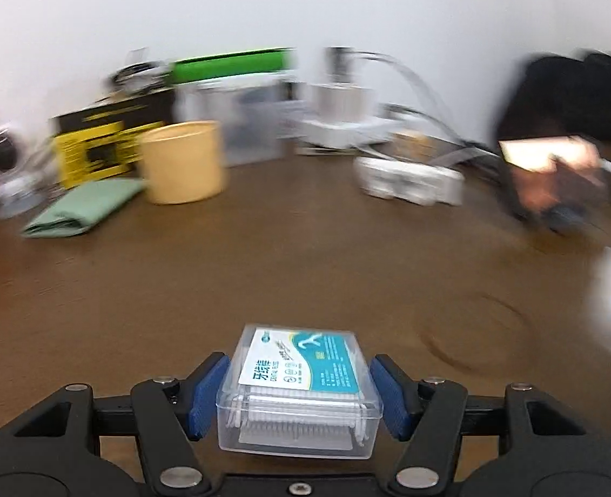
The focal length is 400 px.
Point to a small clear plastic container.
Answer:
(301, 393)

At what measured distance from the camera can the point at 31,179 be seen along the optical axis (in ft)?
1.548

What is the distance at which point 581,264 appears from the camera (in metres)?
0.282

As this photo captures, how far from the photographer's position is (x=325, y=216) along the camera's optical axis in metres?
0.375

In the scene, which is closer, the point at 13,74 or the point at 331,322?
the point at 331,322

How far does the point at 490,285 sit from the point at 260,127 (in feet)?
1.212

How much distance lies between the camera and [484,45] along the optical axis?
2.783 feet

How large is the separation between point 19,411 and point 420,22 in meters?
0.917

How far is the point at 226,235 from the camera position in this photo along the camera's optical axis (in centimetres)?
35.1

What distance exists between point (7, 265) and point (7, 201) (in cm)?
20.0

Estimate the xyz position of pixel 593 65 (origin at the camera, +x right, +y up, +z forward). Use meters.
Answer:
(0.685, 0.444, 0.703)

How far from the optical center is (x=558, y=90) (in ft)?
2.578

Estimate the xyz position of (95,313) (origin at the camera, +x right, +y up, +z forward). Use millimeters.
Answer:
(-149, -45, 255)

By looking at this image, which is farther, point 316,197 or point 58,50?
point 58,50

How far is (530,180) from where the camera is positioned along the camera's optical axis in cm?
31.5

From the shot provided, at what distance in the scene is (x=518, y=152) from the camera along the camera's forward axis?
0.320 m

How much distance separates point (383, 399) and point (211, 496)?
0.266ft

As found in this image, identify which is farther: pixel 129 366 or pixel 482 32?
pixel 482 32
